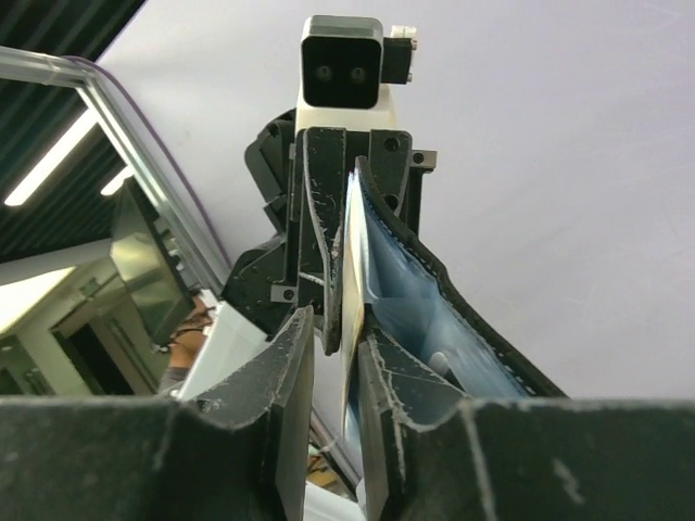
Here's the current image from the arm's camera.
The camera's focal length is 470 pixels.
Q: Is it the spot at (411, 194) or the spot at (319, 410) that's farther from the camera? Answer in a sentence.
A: Ranking the spot at (411, 194) and the spot at (319, 410) by depth, the farther comes out as the spot at (319, 410).
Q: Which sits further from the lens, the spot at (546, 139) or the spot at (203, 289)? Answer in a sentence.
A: Out of the spot at (203, 289) and the spot at (546, 139), the one further from the camera is the spot at (203, 289).
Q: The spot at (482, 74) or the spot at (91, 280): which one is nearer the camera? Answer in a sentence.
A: The spot at (482, 74) and the spot at (91, 280) differ in depth, and the closer of them is the spot at (482, 74).
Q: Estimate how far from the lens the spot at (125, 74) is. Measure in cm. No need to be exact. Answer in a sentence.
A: From where the picture was taken, the spot at (125, 74) is about 76cm away.
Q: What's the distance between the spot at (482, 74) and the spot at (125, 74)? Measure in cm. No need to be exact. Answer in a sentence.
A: Going straight from the spot at (482, 74) to the spot at (125, 74) covers 57cm.
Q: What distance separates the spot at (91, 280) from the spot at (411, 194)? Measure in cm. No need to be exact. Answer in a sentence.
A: The actual distance between the spot at (91, 280) and the spot at (411, 194) is close to 523cm.
